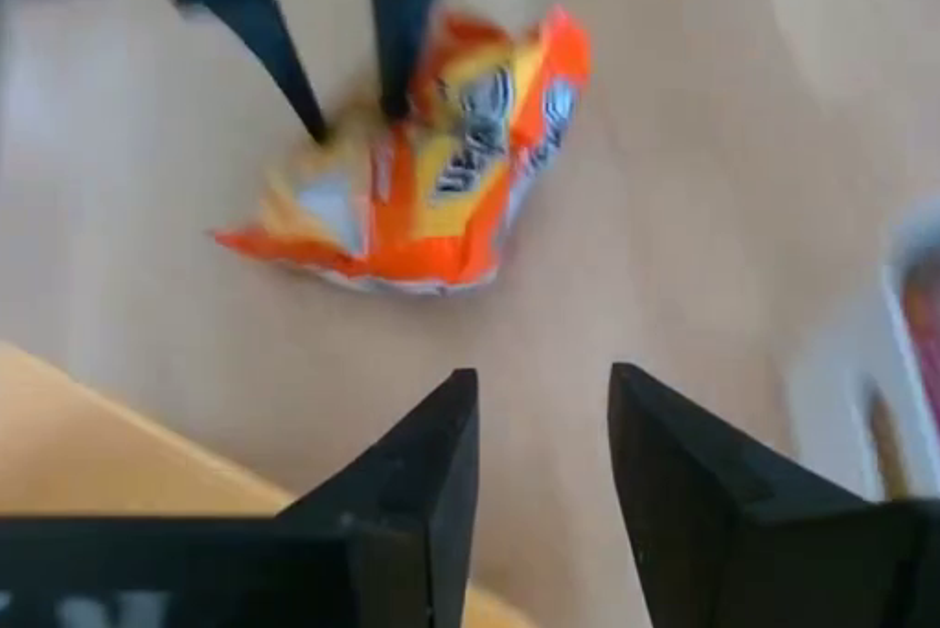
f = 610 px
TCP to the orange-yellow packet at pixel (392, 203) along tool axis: 5 inches
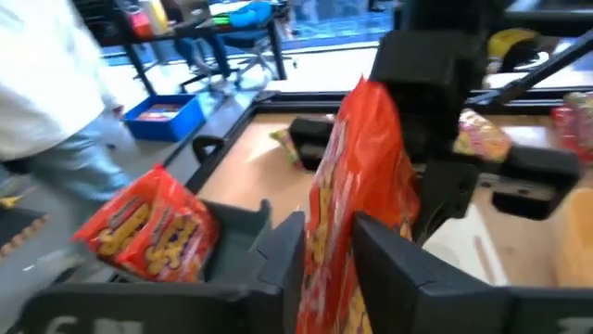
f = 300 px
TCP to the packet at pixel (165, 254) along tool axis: 7 inches
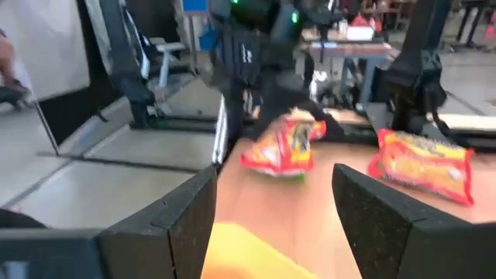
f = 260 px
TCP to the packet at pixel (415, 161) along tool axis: 11 inches
